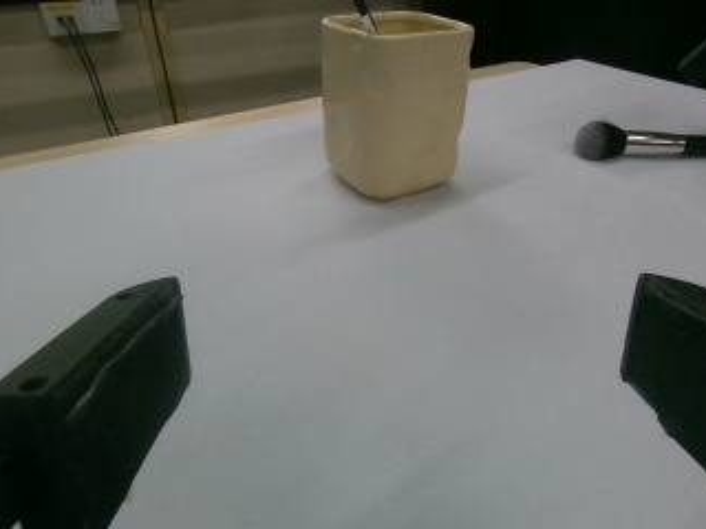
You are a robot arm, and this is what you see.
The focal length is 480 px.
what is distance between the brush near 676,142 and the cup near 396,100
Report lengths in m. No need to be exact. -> 0.26
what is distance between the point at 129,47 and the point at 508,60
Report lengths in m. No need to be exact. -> 1.08
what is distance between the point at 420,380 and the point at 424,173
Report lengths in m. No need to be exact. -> 0.17
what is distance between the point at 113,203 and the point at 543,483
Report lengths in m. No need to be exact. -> 0.31
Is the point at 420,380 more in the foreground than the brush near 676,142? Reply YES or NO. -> YES
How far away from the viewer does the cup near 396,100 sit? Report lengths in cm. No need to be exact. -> 29
